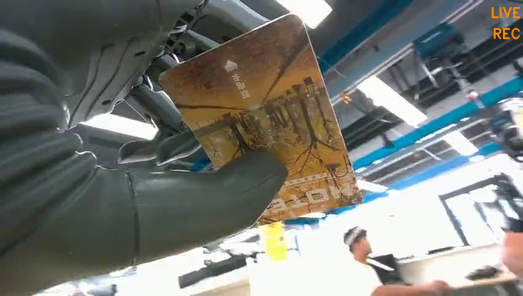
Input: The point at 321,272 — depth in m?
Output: 0.55 m
